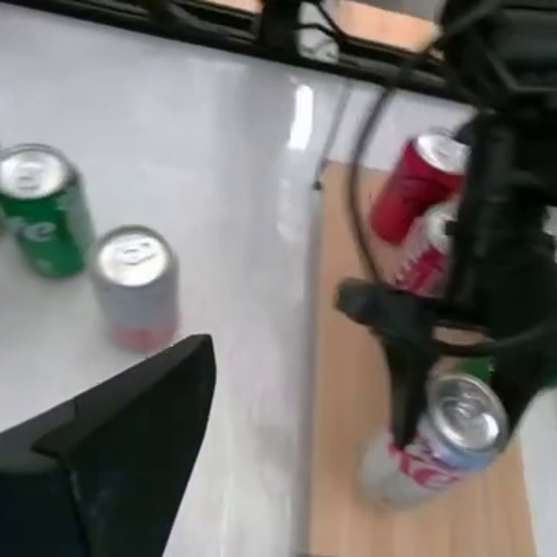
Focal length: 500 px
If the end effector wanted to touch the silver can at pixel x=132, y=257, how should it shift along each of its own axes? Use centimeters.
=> left by 17.0, then down by 6.0, then forward by 26.0
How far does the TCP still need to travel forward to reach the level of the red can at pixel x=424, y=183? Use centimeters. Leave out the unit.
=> 35.8
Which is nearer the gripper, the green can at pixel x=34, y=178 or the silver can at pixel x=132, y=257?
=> silver can
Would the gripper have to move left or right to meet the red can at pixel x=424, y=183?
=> right
